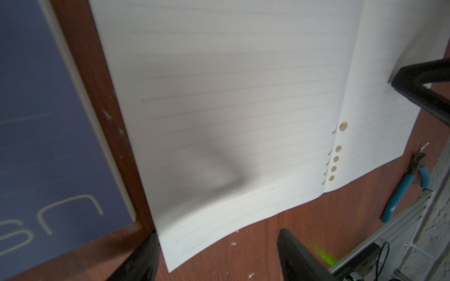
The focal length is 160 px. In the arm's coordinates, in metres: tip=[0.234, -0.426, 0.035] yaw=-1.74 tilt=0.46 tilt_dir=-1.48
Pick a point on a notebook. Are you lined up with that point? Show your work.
Notebook: pixel (264, 111)
Where the gripper would land: (212, 213)
Offset right in the picture ≈ 0.036 m
Offset up in the picture ≈ 0.064 m
Picture right, in the arm's axes = (cos(yaw), sin(yaw)) = (cos(-1.74), sin(-1.74)) = (-0.168, -0.986)
Picture up, in the arm's axes = (-sin(yaw), cos(yaw)) = (0.986, -0.168)
Move = offset right × picture right + offset up × picture up = 0.036 × (-0.168, -0.986) + 0.064 × (0.986, -0.168) = (0.057, -0.046) m
Target = tip + move = (0.234, -0.426) + (0.057, -0.046) = (0.291, -0.472) m
Distance to move = √(0.057² + (-0.046)²) = 0.073 m
Lined up (within 0.02 m)? 0.073 ≥ 0.02, so no
